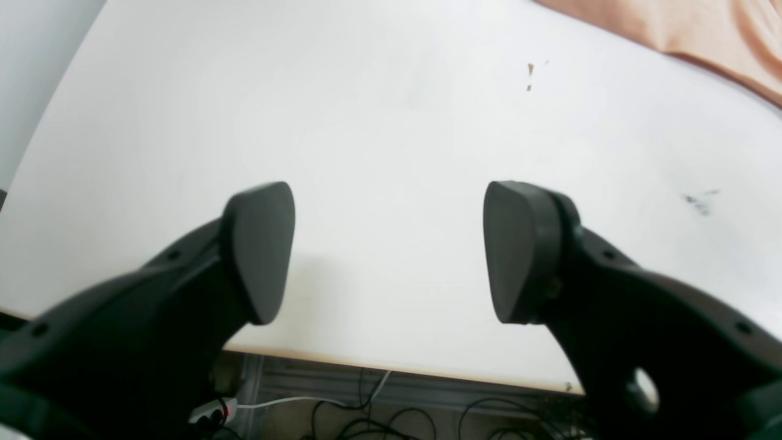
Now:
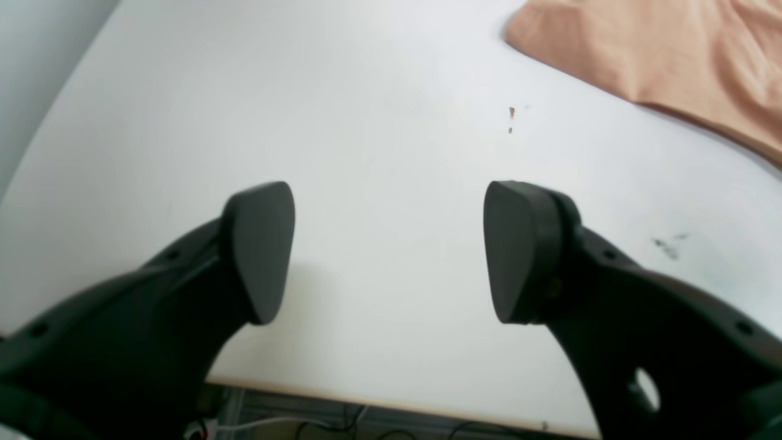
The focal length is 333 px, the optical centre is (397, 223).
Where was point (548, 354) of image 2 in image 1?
hidden
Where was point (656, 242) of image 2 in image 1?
[686, 198]
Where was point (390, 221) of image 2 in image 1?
[403, 187]
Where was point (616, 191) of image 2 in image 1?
[642, 147]
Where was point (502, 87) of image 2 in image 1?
[518, 44]
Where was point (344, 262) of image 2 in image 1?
[358, 229]
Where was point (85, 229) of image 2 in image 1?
[97, 206]
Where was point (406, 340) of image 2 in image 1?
[424, 305]
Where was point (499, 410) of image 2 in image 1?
[521, 372]
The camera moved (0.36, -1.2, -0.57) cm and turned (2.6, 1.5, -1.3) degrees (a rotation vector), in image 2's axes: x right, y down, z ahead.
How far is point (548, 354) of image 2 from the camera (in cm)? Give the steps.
Same point in image 1: hidden, so can't triangulate
Depth by eye ≈ 17.0 cm
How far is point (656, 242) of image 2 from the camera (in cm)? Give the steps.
Same point in image 1: (686, 198)
Lens distortion: small
Corrected for the turn = (686, 198) rotated by (-2.6, -1.5, 1.3) degrees = (671, 220)
Parallax in y = 220 - 242 = -22 px
Pixels from centre = 220 - 223 = -3 px
Depth = (focal length × move down - pixels from centre × move ahead) / parallax = (333 × (-1.2) - (-3) × (-0.57)) / (-22) = (-399.6 - 1.71) / (-22) = -401.31 / (-22) = 18.2 cm
